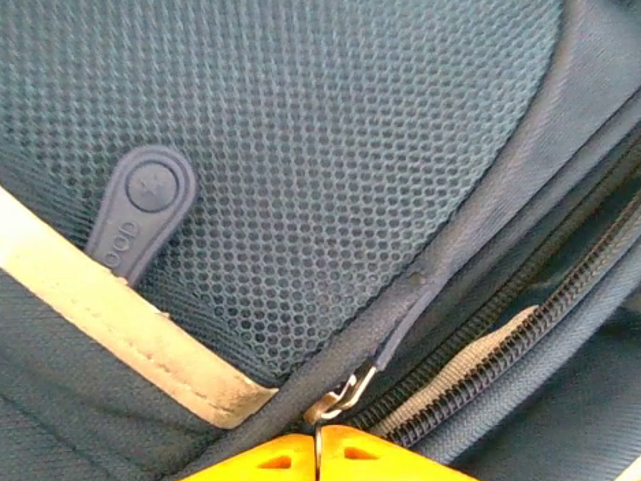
| camera-to-spot at 179,257 distance | 8.8 centimetres |
| measured depth of the spot at 330,248 | 8.9 centimetres |
| the spot at 346,478 depth estimate | 7.1 centimetres |
